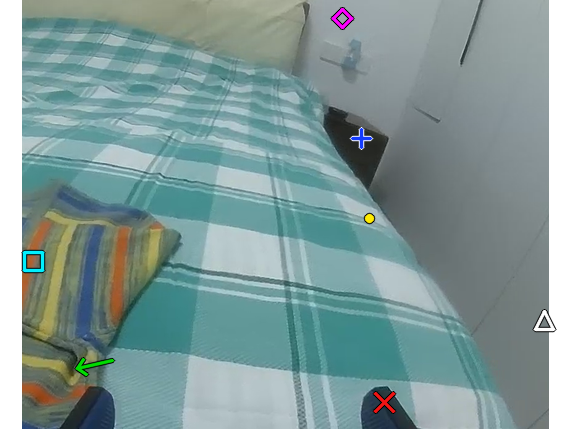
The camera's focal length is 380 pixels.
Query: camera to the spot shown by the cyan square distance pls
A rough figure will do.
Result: 10 inches
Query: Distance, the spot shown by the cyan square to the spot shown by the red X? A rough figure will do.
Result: 11 inches
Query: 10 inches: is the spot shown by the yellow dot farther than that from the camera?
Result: Yes
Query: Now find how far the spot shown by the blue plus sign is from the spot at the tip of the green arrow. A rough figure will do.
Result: 58 inches
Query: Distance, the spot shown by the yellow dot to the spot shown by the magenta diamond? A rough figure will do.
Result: 57 inches
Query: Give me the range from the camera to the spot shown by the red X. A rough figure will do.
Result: 3 inches
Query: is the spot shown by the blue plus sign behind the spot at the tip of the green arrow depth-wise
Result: Yes
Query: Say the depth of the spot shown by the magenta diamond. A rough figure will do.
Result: 63 inches
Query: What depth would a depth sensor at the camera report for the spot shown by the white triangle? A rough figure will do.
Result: 32 inches
